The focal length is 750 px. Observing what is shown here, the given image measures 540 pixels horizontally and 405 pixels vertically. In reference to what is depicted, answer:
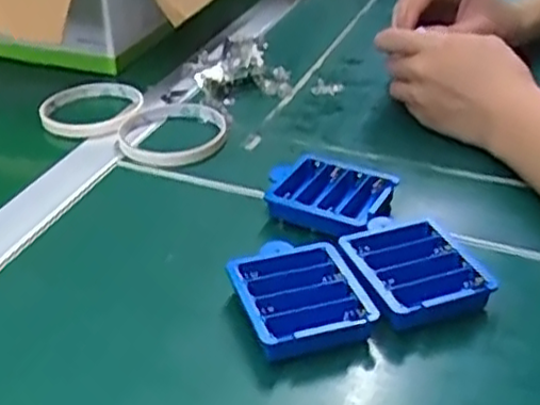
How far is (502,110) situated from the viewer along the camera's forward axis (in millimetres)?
502

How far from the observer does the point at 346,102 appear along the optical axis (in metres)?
0.620

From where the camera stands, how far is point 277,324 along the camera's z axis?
39.0 centimetres

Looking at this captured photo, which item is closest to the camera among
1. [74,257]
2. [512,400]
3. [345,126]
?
[512,400]

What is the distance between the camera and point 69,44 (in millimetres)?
659

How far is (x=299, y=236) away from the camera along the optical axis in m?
0.474

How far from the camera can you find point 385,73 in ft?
2.069

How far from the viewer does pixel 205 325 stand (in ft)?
1.354

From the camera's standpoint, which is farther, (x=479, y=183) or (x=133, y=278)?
(x=479, y=183)

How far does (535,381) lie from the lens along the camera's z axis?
373mm

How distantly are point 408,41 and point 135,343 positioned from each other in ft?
0.982

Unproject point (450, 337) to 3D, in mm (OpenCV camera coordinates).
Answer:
(96, 72, 404)

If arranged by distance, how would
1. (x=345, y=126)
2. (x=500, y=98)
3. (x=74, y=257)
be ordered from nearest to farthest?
(x=74, y=257)
(x=500, y=98)
(x=345, y=126)

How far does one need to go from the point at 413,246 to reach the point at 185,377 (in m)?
0.149

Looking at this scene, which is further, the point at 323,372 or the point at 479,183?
the point at 479,183

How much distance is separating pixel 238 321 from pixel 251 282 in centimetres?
2.3

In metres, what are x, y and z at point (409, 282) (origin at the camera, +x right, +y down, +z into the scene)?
(0.075, 0.044, 0.410)

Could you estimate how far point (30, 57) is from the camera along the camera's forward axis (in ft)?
2.244

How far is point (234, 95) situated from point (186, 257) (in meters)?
0.199

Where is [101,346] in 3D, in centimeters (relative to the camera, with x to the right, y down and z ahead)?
(-9.3, 8.0, 41.0)

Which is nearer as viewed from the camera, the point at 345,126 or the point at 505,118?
the point at 505,118

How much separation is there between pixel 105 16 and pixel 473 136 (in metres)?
0.317

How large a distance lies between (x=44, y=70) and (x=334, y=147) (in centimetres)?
30.3
